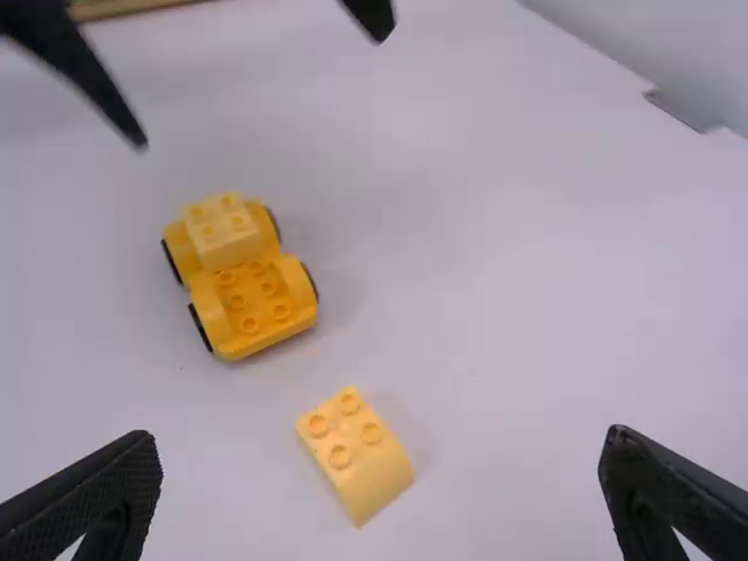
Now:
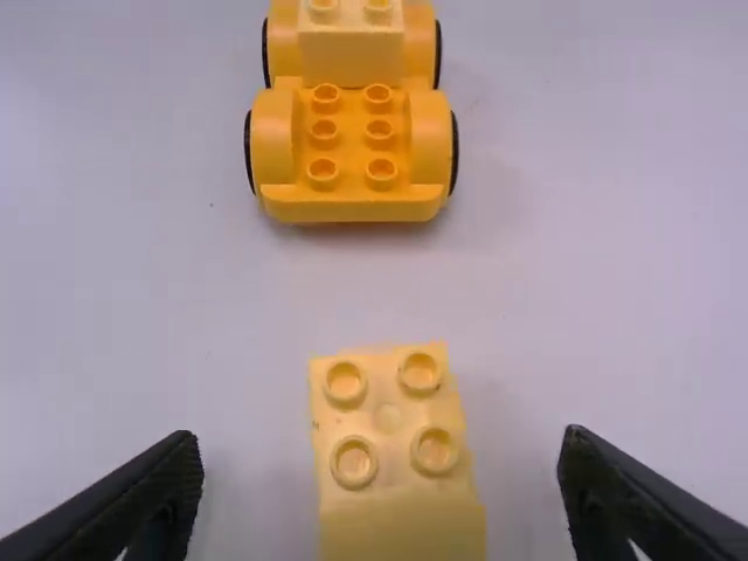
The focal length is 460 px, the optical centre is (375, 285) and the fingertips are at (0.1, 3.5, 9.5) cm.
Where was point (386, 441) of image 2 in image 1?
[348, 440]
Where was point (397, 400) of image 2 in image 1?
[344, 420]
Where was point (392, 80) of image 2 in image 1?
[258, 254]
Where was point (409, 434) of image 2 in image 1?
[356, 432]
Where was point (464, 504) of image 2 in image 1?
[395, 450]
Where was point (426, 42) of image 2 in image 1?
[267, 225]
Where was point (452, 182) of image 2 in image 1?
[317, 299]
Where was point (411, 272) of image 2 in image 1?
[317, 357]
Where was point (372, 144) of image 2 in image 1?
[267, 298]
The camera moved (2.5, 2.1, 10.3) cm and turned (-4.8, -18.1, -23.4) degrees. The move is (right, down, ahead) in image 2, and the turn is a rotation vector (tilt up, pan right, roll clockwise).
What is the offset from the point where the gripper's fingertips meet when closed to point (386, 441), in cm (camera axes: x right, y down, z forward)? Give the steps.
Match in image 1: (348, 440)
Lens distortion: small
Without the rotation = (348, 440) rotated by (4.8, 18.1, 23.4) degrees = (439, 407)
Parallax in x = 439 - 386 = 53 px
Pixels from centre = 439 - 375 = 64 px
Depth = (focal length × move right - pixels from centre × move ahead) / parallax = (460 × 2.5 - 64 × 10.3) / 53 = (1150 - 659.2) / 53 = 490.8 / 53 = 9.3 cm
Right of the camera = (x - centre x) × depth / focal length = (386 - 375) × 9.3 / 460 = 0.2 cm
Down from the camera = (y - centre y) × depth / focal length = (441 - 285) × 9.3 / 460 = 3.2 cm
From the fingertips = (right, down, depth) - fingertips = (0.2, 3.2, 9.3) - (0.1, 3.5, 9.5) = (0.1, -0.3, -0.2) cm
Between the fingers? yes
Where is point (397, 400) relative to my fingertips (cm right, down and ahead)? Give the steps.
Match in image 1: (344, 420)
Lens distortion: small
Without the rotation = (344, 420) rotated by (4.8, 18.1, 23.4) degrees = (443, 387)
Parallax in x = 443 - 397 = 46 px
Pixels from centre = 443 - 375 = 68 px
Depth = (focal length × move right - pixels from centre × move ahead) / parallax = (460 × 2.5 - 68 × 10.3) / 46 = (1150 - 700.4) / 46 = 449.6 / 46 = 9.8 cm
Right of the camera = (x - centre x) × depth / focal length = (397 - 375) × 9.8 / 460 = 0.5 cm
Down from the camera = (y - centre y) × depth / focal length = (400 - 285) × 9.8 / 460 = 2.5 cm
From the fingertips = (right, down, depth) - fingertips = (0.5, 2.5, 9.8) - (0.1, 3.5, 9.5) = (0.4, -1.0, 0.3) cm
Between the fingers? maybe
